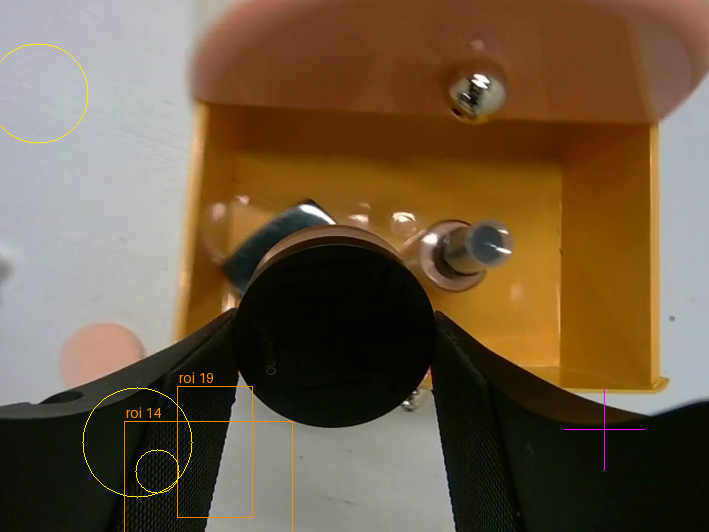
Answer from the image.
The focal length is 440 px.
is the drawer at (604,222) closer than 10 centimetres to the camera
No
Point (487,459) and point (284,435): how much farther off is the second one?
About 25.8 centimetres
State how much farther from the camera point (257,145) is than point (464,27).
About 12.1 centimetres
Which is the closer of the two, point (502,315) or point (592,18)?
Point (592,18)
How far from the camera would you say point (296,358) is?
About 13.2 centimetres
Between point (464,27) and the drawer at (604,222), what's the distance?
About 15.0 centimetres
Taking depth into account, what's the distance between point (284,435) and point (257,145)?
About 22.0 centimetres
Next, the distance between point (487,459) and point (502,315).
About 19.4 centimetres
